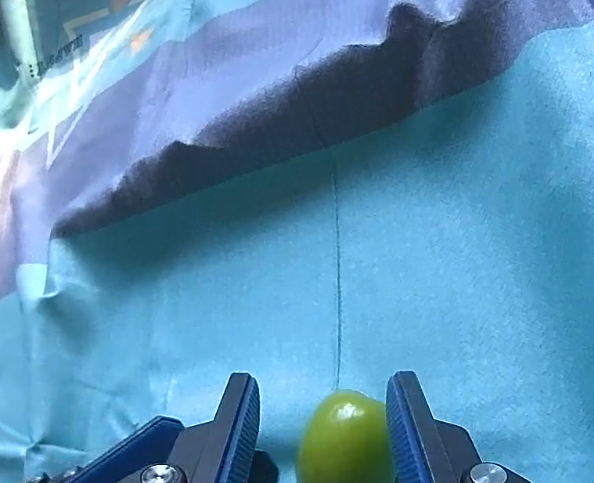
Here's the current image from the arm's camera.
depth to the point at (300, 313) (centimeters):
19
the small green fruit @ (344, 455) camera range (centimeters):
13
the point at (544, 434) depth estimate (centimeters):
12
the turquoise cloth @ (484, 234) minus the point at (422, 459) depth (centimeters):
8
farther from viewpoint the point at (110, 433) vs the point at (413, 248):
point at (110, 433)
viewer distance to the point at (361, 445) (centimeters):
13
